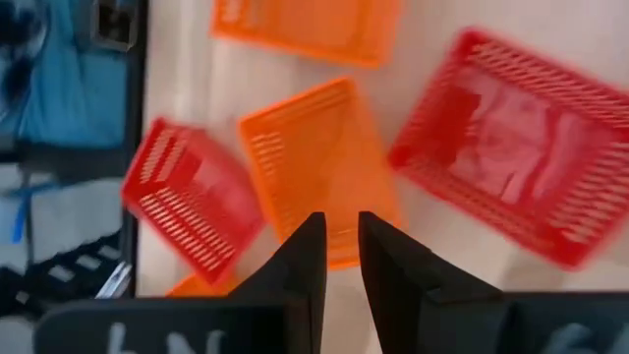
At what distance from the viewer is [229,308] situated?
3.3 cm

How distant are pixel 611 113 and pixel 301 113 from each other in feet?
0.749

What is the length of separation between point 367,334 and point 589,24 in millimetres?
334

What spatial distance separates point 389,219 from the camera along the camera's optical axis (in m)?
0.305

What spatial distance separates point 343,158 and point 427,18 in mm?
141

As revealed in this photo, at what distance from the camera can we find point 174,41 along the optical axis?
362 mm

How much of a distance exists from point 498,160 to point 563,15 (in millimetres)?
115

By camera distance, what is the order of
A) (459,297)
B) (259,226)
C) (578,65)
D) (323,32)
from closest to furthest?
(459,297), (578,65), (323,32), (259,226)

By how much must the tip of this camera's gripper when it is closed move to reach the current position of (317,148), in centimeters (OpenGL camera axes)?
(-0.6, 4.4, -19.7)

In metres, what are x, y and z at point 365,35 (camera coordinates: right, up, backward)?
(0.047, 0.127, -0.286)

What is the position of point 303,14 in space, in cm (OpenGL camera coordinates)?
(-1.0, 15.5, -30.2)

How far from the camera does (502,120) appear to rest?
256 millimetres

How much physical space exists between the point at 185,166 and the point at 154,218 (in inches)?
2.51

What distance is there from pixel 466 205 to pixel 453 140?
0.061 m

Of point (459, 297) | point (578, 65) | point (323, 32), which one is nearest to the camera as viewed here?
point (459, 297)

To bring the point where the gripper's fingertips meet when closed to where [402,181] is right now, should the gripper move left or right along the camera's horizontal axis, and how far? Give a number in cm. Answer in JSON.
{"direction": "right", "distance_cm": 7.2}

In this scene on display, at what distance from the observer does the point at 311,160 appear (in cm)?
30.8

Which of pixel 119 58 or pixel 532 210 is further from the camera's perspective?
pixel 119 58

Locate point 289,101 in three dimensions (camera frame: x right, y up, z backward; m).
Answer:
(-0.020, 0.062, -0.267)

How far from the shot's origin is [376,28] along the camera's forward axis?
0.281 meters

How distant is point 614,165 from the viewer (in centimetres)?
23.5

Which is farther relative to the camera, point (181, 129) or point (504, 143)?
point (181, 129)

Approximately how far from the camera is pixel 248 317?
0.108ft

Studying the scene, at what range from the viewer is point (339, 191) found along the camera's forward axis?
318mm

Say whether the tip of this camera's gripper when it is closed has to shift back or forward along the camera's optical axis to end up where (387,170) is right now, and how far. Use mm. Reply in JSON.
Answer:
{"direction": "forward", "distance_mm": 188}

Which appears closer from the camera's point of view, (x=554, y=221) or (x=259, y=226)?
(x=554, y=221)

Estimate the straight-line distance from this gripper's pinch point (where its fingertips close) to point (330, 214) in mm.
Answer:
215
